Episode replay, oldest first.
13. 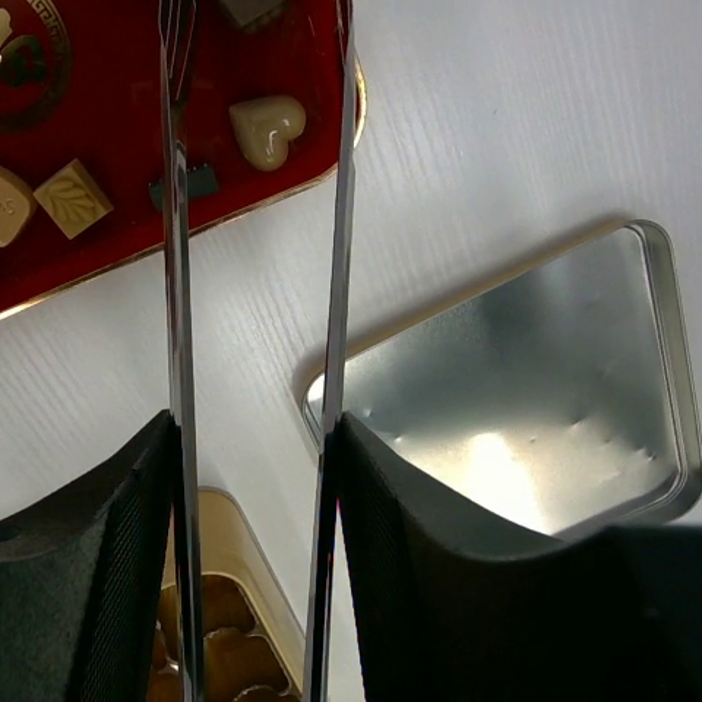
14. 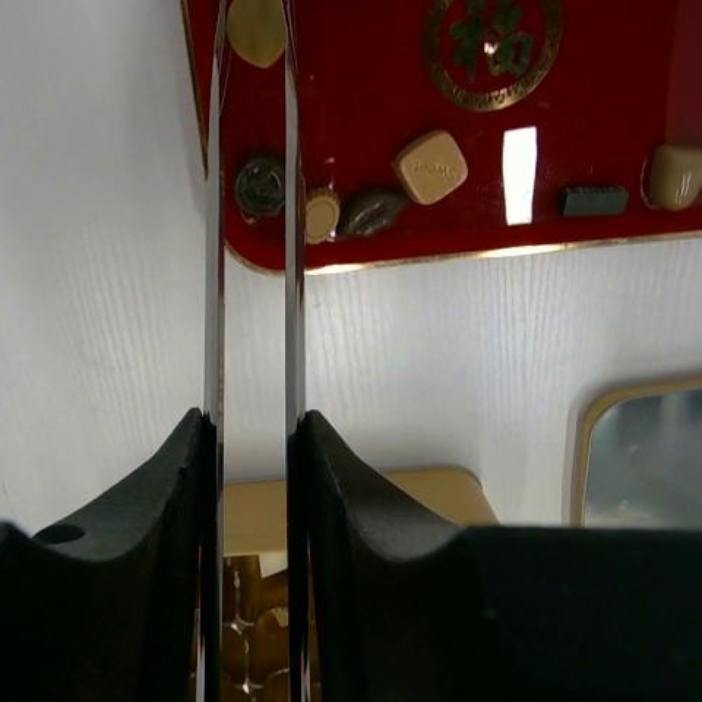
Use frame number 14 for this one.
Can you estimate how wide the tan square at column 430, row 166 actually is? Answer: 2.7 centimetres
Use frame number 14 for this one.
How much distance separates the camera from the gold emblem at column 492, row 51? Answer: 23.0 centimetres
